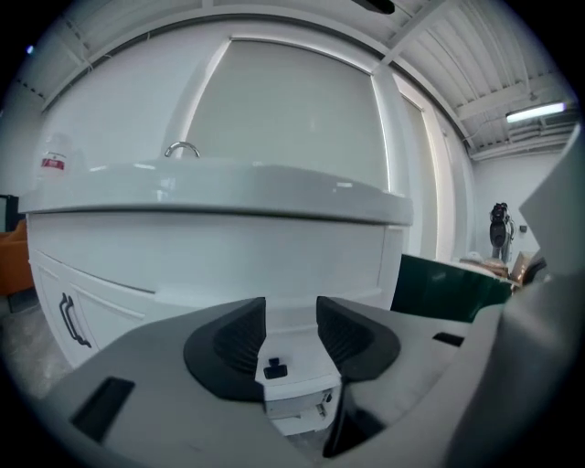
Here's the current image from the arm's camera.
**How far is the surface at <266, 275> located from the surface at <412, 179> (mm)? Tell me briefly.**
My estimate is 1292 mm.

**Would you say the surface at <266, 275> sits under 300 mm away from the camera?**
Yes.

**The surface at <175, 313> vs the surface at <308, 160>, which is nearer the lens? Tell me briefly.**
I'd say the surface at <175, 313>.

